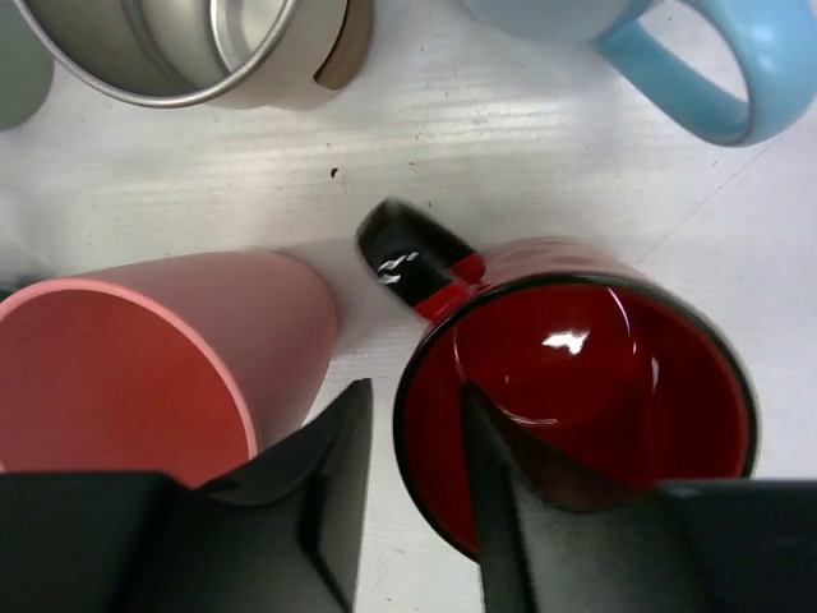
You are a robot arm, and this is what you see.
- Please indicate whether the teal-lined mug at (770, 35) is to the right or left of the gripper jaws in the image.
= right
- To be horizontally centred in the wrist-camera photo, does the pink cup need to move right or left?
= right
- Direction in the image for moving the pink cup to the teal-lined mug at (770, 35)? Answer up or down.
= up
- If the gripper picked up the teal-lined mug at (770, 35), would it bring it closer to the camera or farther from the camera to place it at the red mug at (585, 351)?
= farther
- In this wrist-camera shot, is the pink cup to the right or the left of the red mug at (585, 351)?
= left
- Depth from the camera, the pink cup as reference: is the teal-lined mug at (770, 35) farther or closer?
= closer
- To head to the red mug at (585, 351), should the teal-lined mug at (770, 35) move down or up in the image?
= down
